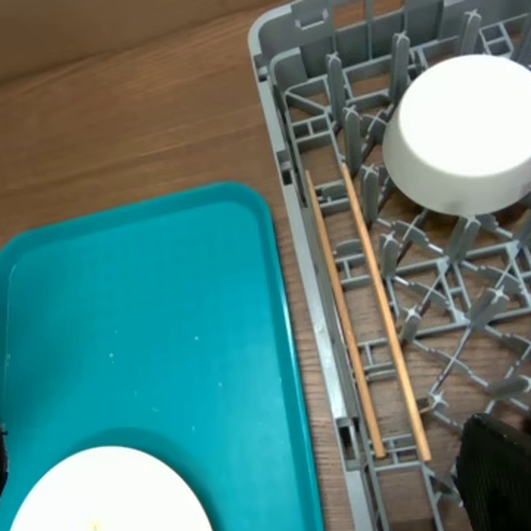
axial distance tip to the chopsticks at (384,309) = 24.9 cm
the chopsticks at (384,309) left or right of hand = right
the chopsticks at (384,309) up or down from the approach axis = down
